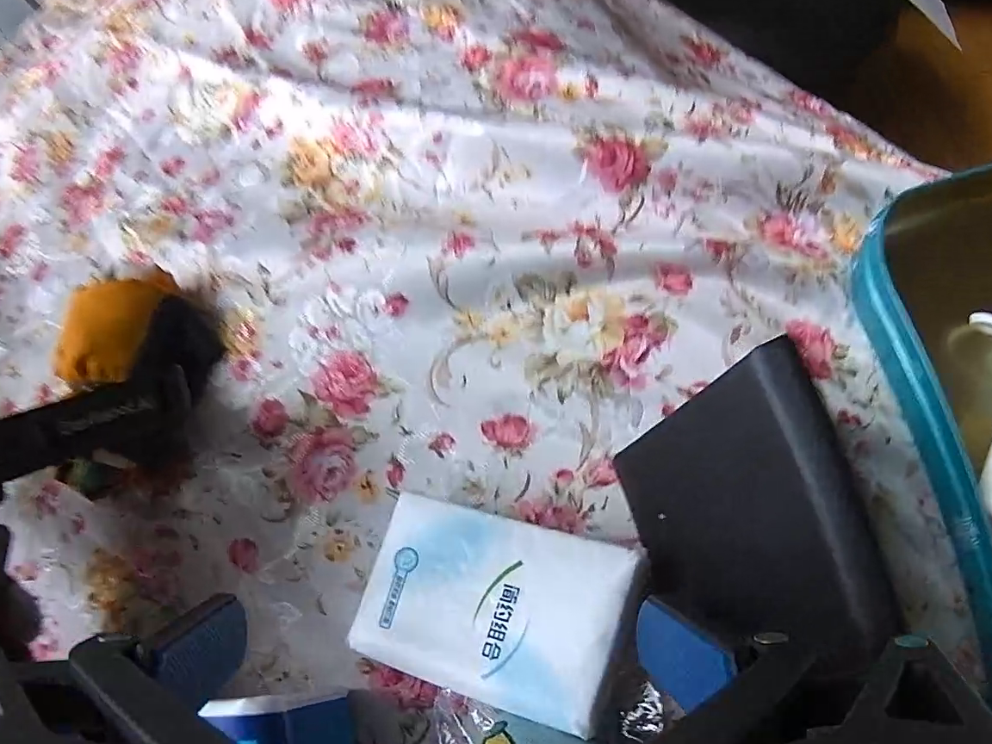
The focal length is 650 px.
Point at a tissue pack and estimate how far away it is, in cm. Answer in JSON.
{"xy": [499, 621], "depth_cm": 15.3}
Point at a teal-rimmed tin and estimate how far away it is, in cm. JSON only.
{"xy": [945, 481], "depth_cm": 15.5}
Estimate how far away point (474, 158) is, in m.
0.222
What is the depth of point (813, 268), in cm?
19.1
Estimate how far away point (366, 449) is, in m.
0.211
